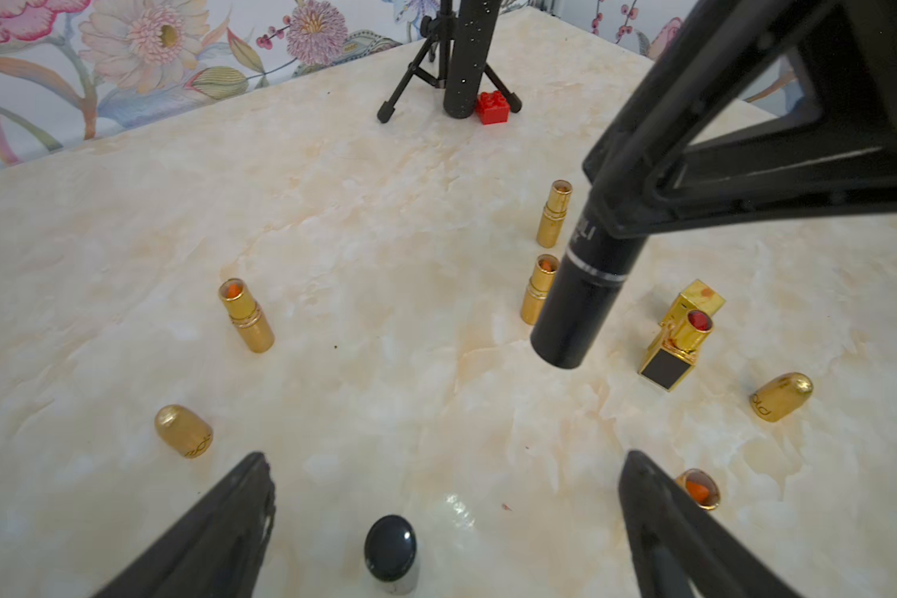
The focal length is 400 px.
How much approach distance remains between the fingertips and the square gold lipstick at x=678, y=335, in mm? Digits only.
137

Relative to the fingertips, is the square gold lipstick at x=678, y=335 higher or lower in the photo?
higher

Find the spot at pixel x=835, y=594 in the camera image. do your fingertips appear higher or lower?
higher

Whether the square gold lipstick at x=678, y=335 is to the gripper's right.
yes

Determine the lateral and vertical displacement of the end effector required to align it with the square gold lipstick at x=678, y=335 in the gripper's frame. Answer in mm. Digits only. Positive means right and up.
[144, -69]

